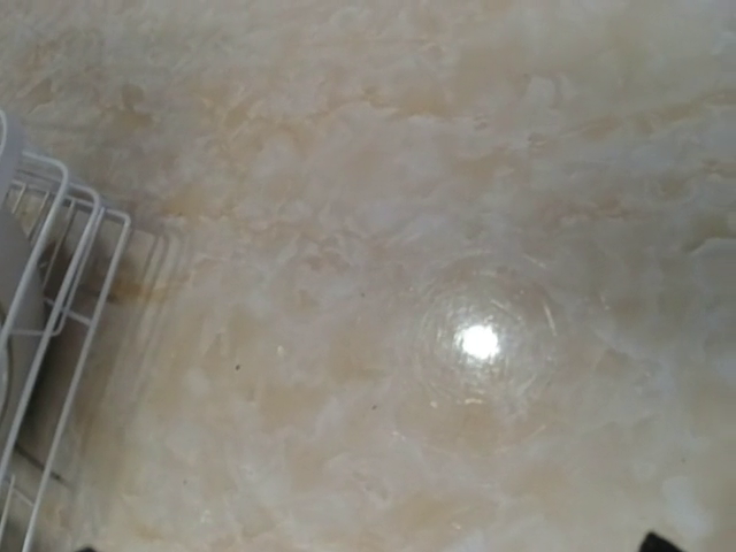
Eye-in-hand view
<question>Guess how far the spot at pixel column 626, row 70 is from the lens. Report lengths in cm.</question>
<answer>24.4 cm</answer>
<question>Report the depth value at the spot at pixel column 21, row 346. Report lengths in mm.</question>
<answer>277 mm</answer>
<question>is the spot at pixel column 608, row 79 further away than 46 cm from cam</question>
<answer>no</answer>
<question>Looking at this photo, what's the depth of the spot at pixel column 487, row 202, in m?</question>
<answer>0.255 m</answer>
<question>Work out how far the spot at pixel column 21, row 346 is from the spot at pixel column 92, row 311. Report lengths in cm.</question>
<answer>5.9 cm</answer>
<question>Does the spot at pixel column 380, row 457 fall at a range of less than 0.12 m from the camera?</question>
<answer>no</answer>
